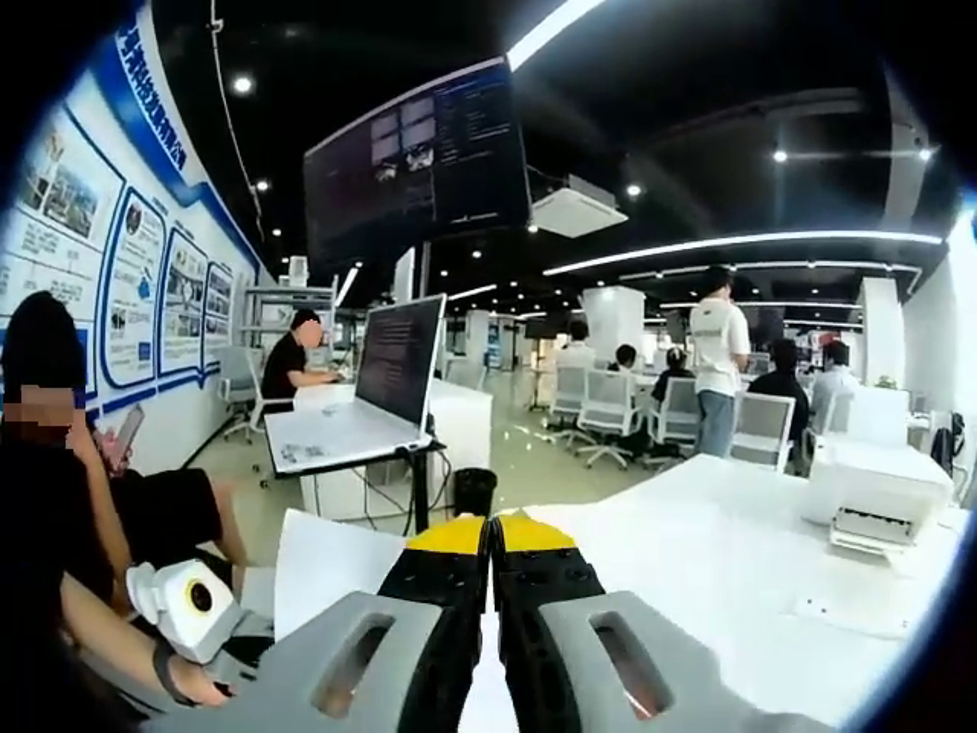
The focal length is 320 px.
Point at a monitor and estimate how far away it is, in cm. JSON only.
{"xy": [394, 374], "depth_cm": 61.2}
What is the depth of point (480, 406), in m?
1.967
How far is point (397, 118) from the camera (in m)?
0.489
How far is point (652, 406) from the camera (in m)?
2.651
